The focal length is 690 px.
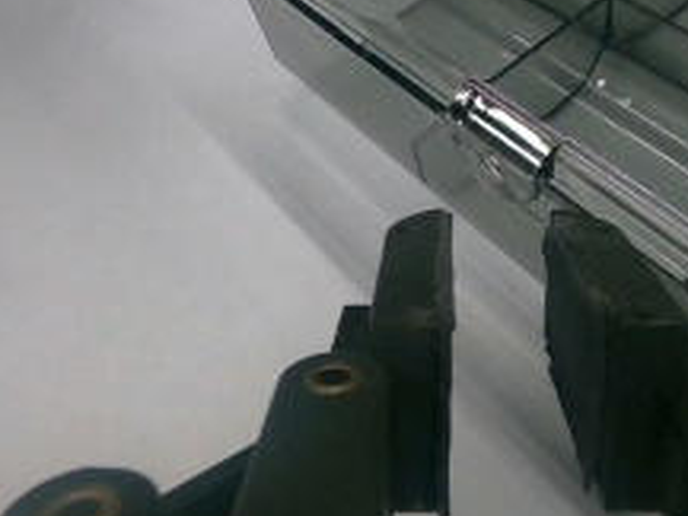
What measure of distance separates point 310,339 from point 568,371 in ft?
0.26

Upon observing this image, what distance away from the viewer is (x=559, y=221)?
0.301 ft

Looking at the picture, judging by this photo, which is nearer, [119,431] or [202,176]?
[119,431]

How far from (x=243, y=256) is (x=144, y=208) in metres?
0.03

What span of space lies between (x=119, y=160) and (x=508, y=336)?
4.60 inches

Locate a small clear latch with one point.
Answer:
(498, 138)

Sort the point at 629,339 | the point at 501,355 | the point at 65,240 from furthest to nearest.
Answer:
the point at 65,240
the point at 501,355
the point at 629,339

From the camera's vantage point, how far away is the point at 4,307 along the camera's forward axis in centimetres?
17.9

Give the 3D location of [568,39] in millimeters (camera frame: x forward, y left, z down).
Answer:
(153, -52, -51)

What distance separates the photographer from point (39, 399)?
0.16m

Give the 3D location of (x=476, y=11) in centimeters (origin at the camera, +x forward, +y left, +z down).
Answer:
(19.3, -3.8, -7.1)

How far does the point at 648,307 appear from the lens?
7.1 centimetres

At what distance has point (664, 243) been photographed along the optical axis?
0.08 metres

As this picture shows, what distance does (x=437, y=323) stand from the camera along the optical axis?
2.96 inches

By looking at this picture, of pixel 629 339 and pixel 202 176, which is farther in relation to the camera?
pixel 202 176

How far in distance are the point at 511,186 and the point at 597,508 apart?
0.06 m

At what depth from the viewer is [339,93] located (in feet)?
0.54

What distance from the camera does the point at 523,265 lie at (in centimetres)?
14.6
